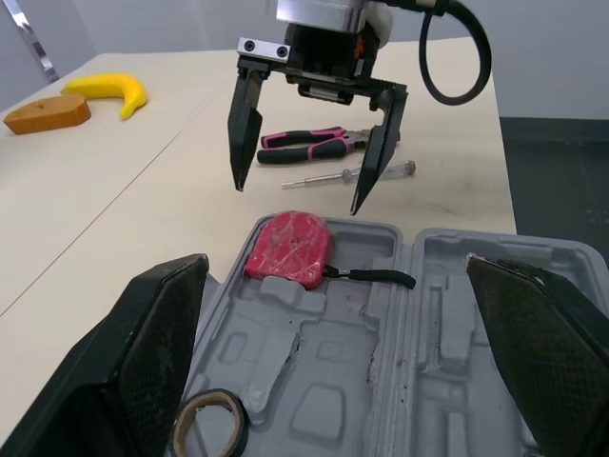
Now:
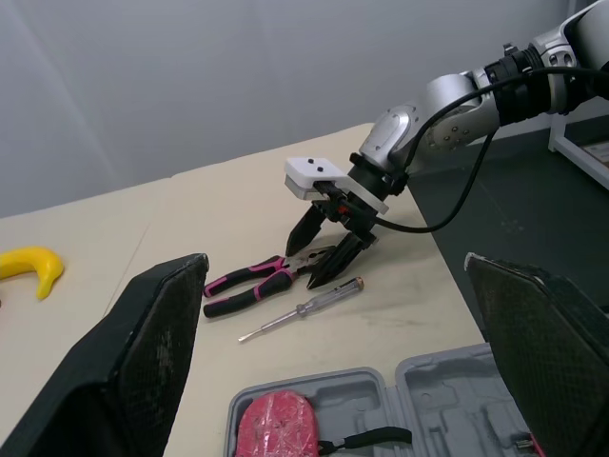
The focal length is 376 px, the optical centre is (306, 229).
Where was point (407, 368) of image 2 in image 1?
[430, 235]
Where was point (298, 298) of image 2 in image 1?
[347, 166]
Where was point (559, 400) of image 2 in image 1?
on the gripper
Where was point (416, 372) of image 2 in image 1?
[437, 242]
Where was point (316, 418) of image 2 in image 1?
[330, 253]
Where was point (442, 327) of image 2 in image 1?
[479, 221]
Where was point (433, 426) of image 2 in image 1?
[436, 285]
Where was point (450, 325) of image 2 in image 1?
[488, 221]
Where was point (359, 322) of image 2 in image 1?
[398, 198]
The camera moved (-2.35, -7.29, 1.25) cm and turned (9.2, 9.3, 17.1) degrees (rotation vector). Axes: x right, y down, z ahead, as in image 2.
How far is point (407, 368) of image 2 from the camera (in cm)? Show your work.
In image 1: (430, 235)
Lens distortion: small
Corrected for the turn = (430, 235) rotated by (-9.2, -9.3, -17.1) degrees = (372, 267)
Shift in y = 267 - 368 = -101 px
Pixels from centre = 267 - 229 = 38 px
Depth = (focal length × move down - pixels from centre × move ahead) / shift = (376 × (-7.29) - 38 × 1.25) / (-101) = (-2741.04 - 47.5) / (-101) = -2788.54 / (-101) = 27.6 cm
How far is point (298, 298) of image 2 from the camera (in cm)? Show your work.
In image 1: (347, 166)
Lens distortion: small
Corrected for the turn = (347, 166) rotated by (-9.2, -9.3, -17.1) degrees = (275, 226)
Shift in y = 226 - 298 = -72 px
Pixels from centre = 226 - 229 = -3 px
Depth = (focal length × move down - pixels from centre × move ahead) / shift = (376 × (-7.29) - (-3) × 1.25) / (-72) = (-2741.04 - (-3.75)) / (-72) = -2737.29 / (-72) = 38.0 cm
